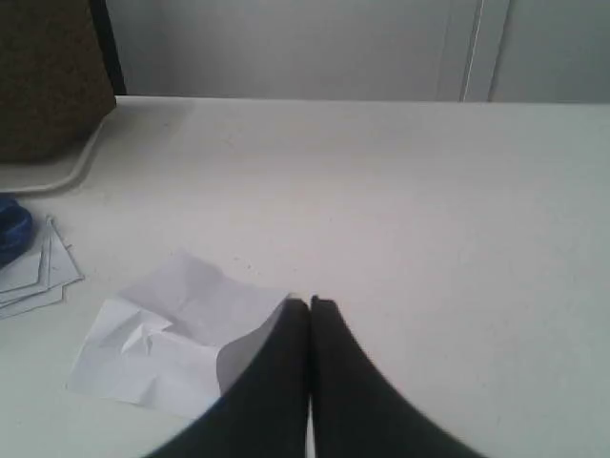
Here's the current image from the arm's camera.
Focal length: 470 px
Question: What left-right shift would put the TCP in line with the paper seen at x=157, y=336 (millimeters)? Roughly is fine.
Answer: left: 96 mm

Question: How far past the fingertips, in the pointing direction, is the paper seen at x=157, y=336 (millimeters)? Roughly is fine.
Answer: 157 mm

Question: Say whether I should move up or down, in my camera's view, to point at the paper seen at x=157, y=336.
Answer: down

